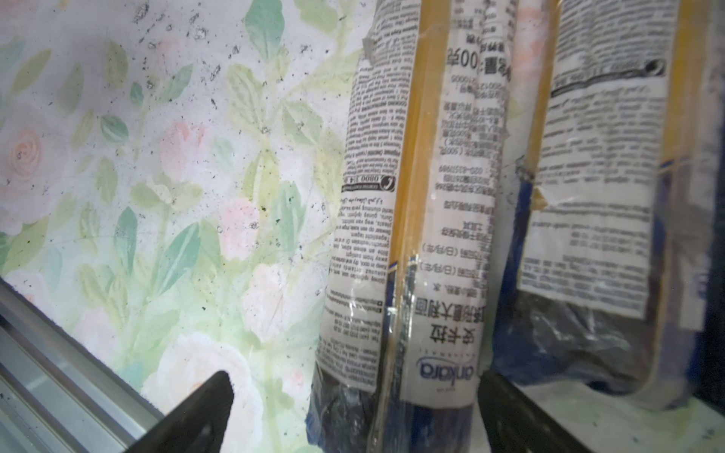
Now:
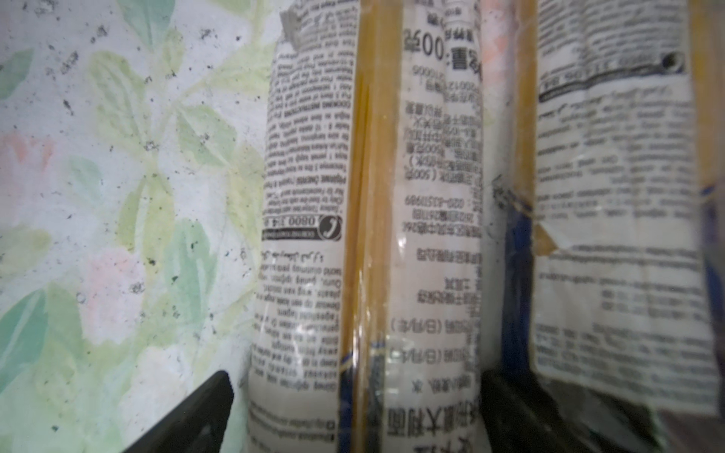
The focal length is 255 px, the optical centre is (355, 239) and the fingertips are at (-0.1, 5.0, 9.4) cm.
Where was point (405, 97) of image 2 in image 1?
[444, 98]
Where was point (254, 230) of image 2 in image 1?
[331, 190]
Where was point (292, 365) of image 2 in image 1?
[359, 266]
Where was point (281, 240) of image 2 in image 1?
[355, 190]
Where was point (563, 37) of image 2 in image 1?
[574, 46]
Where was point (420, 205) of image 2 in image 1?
[449, 172]
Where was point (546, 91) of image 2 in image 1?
[556, 89]
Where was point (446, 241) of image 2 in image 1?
[466, 196]
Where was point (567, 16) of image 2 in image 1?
[580, 30]
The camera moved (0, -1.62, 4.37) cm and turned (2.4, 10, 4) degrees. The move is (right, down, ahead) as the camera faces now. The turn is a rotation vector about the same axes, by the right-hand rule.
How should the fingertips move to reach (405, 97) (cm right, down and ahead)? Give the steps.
In image 1: (444, 98)
Lens distortion: small, but non-square pixels can throw off triangulation
Depth ≈ 7.8 cm
Right of the camera ≈ 1.6 cm
Down from the camera ≈ -4.1 cm
From the fingertips = (right, down, depth) − fingertips = (1.6, -4.1, 7.8) − (-0.1, 5.0, 9.4) = (1.7, -9.1, -1.6) cm
Between the fingers? no
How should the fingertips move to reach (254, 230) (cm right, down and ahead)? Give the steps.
In image 1: (331, 190)
Lens distortion: small
With the camera's turn undone = (331, 190) rotated by (-2.4, -10, -4) degrees = (282, 203)
Disparity in x = 282 − 254 = 28 px
Pixels from centre = 282 − 355 = -73 px
Depth = (focal length × move right − pixels from centre × move ahead) ÷ disparity = (255 × 0 − (-73) × 4.37) ÷ 28 = (0 − (-319.01)) ÷ 28 = 319.01 ÷ 28 = 11.4 cm
Right of the camera = (x − centre x) × depth ÷ focal length = (254 − 355) × 11.4 ÷ 255 = -4.5 cm
Down from the camera = (y − centre y) × depth ÷ focal length = (230 − 239) × 11.4 ÷ 255 = -0.4 cm
From the fingertips = (right, down, depth) − fingertips = (-4.5, -0.4, 11.4) − (-0.1, 5.0, 9.4) = (-4.4, -5.4, 2.0) cm
Between the fingers? no
